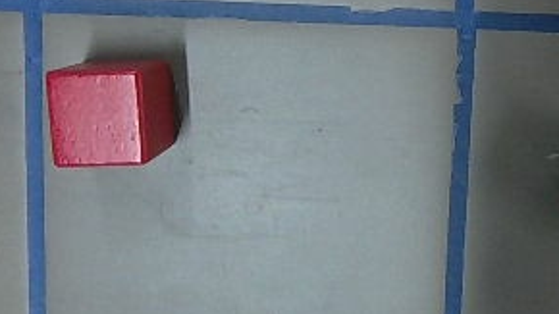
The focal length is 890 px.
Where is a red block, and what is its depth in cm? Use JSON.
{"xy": [112, 112], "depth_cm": 44.5}
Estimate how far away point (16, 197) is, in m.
0.51
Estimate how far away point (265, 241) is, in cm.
50.7
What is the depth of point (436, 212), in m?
0.50
